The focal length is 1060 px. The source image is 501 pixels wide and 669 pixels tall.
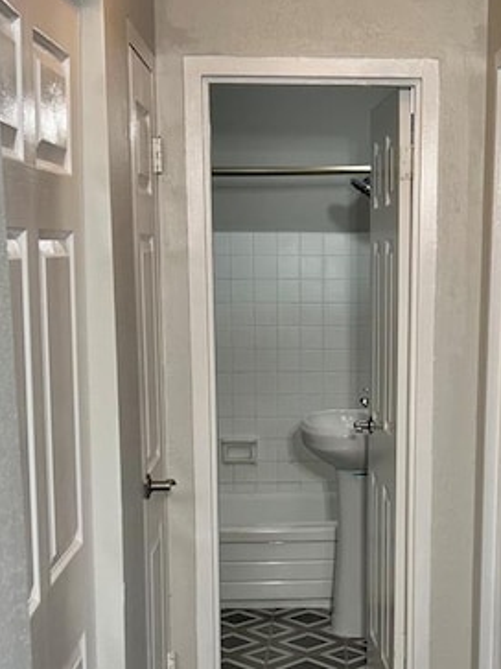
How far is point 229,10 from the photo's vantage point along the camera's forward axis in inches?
117

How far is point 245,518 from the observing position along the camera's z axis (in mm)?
4862

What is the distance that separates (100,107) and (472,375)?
1.38 metres

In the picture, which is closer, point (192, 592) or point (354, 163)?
point (192, 592)

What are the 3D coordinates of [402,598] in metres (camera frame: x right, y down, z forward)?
(0.46, 0.80, 3.12)

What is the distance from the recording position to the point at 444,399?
9.85 feet

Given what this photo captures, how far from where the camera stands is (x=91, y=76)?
211 cm

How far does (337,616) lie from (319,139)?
190 cm

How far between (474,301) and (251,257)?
6.62ft

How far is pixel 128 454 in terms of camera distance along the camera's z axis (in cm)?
230

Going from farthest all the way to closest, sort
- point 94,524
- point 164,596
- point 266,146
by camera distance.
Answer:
1. point 266,146
2. point 164,596
3. point 94,524

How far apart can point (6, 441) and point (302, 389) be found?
12.2 ft

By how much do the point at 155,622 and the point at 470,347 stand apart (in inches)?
45.7

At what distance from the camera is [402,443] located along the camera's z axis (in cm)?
309

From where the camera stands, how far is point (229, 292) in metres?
4.92

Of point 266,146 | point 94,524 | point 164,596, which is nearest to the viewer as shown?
point 94,524

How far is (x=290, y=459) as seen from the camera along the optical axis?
16.1 ft

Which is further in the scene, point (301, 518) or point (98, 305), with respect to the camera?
point (301, 518)

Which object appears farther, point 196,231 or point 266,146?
point 266,146

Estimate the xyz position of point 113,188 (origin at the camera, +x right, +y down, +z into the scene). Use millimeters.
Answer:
(-267, -281, 2175)

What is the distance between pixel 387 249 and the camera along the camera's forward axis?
333 cm

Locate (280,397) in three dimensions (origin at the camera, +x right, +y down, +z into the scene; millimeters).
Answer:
(144, 295, 4940)

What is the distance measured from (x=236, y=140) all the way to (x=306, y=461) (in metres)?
1.49
